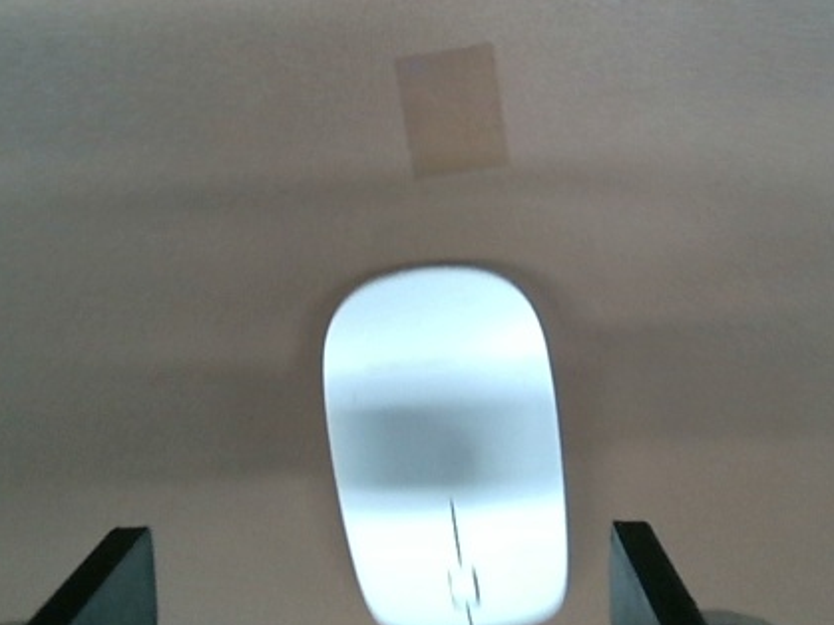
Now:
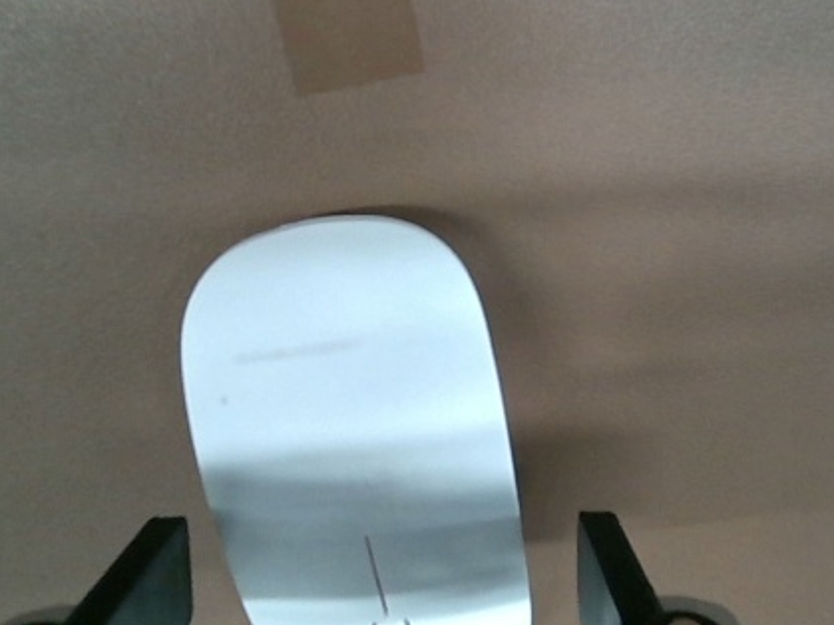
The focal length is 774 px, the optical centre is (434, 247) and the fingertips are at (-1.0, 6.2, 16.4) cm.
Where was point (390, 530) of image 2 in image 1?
[469, 498]
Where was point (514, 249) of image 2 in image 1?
[566, 282]
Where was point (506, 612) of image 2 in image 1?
[552, 568]
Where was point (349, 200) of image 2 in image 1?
[447, 253]
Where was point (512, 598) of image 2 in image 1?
[557, 557]
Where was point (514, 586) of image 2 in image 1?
[557, 539]
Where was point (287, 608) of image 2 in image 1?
[389, 558]
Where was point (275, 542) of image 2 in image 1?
[379, 496]
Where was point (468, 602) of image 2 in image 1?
[522, 553]
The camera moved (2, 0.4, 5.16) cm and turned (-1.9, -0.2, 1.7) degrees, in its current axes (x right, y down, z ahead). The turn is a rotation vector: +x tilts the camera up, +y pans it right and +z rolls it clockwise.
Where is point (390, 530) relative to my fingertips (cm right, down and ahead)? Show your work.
Match in image 1: (469, 498)
Lens distortion: small
Corrected for the turn = (469, 498) rotated by (1.9, 0.2, -1.7) degrees = (478, 469)
Shift in x = 478 - 390 = 88 px
Pixels from centre = 478 - 434 = 44 px
Depth = (focal length * move right - pixels from centre * move ahead) / shift = (774 * 2 - 44 * 5.16) / 88 = (1548 - 227.04) / 88 = 1320.96 / 88 = 15.0 cm
Right of the camera = (x - centre x) * depth / focal length = (390 - 434) * 15.0 / 774 = -0.9 cm
Down from the camera = (y - centre y) * depth / focal length = (530 - 247) * 15.0 / 774 = 5.5 cm
From the fingertips = (right, down, depth) - fingertips = (-0.9, 5.5, 15.0) - (-1.0, 6.2, 16.4) = (0.1, -0.7, -1.4) cm
Would the fingertips close on that exact spot? yes
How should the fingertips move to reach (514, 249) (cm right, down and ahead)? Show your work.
Match in image 1: (566, 282)
Lens distortion: small
Corrected for the turn = (566, 282) rotated by (1.9, 0.2, -1.7) degrees = (569, 252)
Shift in x = 569 - 514 = 55 px
Pixels from centre = 569 - 434 = 135 px
Depth = (focal length * move right - pixels from centre * move ahead) / shift = (774 * 2 - 135 * 5.16) / 55 = (1548 - 696.6) / 55 = 851.4 / 55 = 15.5 cm
Right of the camera = (x - centre x) * depth / focal length = (514 - 434) * 15.5 / 774 = 1.6 cm
Down from the camera = (y - centre y) * depth / focal length = (249 - 247) * 15.5 / 774 = 0.0 cm
From the fingertips = (right, down, depth) - fingertips = (1.6, 0.0, 15.5) - (-1.0, 6.2, 16.4) = (2.6, -6.2, -0.9) cm
Would the fingertips close on that exact spot? no
